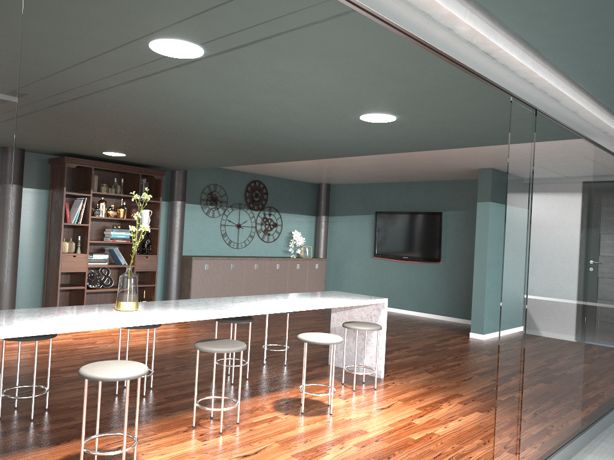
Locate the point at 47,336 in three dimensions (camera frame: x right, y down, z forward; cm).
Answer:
(-159, 65, 326)

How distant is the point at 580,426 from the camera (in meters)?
3.26

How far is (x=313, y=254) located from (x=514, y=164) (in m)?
7.80

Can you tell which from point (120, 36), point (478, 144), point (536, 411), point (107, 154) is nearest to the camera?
point (120, 36)

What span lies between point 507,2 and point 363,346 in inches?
138

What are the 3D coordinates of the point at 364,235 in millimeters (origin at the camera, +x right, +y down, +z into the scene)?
(1030, 102, 9561)

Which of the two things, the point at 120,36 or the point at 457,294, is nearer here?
the point at 120,36

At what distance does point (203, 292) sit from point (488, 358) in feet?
13.4

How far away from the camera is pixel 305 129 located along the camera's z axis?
413 cm

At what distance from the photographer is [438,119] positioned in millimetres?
3549

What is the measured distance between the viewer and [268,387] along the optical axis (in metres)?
4.19

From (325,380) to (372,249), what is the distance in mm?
5111

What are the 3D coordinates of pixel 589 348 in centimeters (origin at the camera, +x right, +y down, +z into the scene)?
(178, 75, 335)

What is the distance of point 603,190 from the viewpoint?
11.4 ft

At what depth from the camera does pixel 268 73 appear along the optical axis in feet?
9.02

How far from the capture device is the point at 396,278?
905cm

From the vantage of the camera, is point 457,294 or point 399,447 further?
point 457,294

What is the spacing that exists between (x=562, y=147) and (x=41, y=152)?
18.8 ft

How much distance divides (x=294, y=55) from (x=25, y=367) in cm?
355

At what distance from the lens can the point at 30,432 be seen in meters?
3.04

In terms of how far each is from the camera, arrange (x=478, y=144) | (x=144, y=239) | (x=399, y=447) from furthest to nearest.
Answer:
1. (x=144, y=239)
2. (x=478, y=144)
3. (x=399, y=447)

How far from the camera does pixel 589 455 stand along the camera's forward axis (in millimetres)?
3147

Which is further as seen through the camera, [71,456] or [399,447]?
[399,447]
